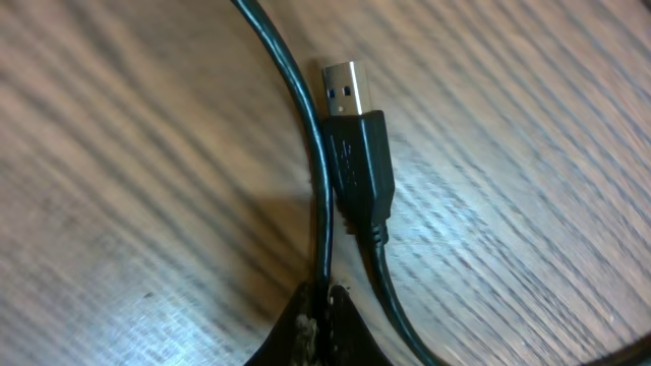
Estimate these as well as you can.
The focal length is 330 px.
Distance of the spot at column 152, row 190 from the lens? Roughly is fine.
4 inches
please estimate depth for the spot at column 199, row 156
Roughly is fine.
4 inches
Give me the depth of the spot at column 158, row 221. Roughly is fine.
4 inches
Between the spot at column 485, row 118 and the spot at column 199, row 156, how far is it? Roughly is fine.
3 inches
